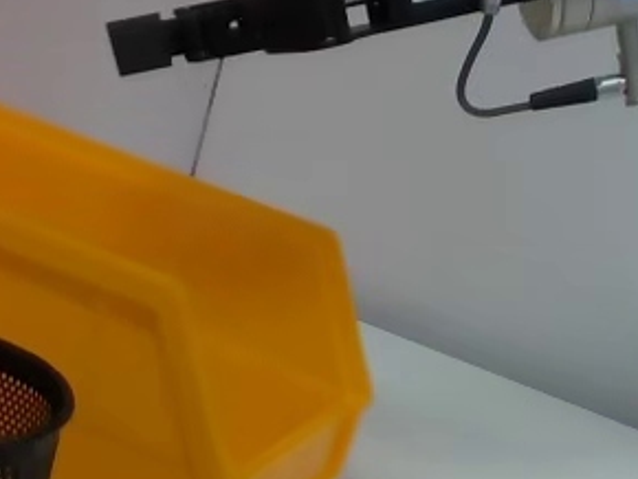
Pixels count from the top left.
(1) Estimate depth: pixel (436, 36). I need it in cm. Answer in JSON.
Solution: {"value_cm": 82}
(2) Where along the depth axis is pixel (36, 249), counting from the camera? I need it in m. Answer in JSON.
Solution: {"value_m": 0.43}
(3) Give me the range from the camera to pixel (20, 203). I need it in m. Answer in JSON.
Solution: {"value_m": 0.57}
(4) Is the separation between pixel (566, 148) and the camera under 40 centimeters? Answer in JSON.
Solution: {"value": false}
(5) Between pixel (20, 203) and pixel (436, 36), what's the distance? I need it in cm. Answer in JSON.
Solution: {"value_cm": 33}
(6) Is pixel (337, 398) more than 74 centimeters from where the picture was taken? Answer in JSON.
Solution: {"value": false}
